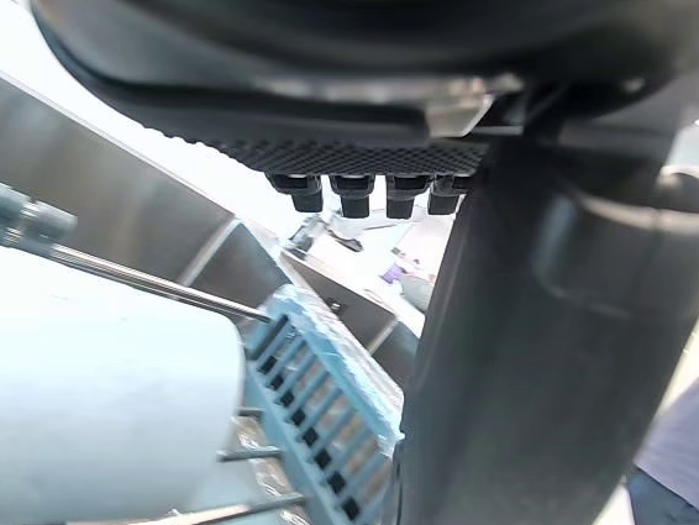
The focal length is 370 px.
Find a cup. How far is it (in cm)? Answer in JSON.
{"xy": [83, 379], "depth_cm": 10.0}
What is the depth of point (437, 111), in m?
0.051
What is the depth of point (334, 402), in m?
0.242
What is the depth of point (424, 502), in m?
0.065
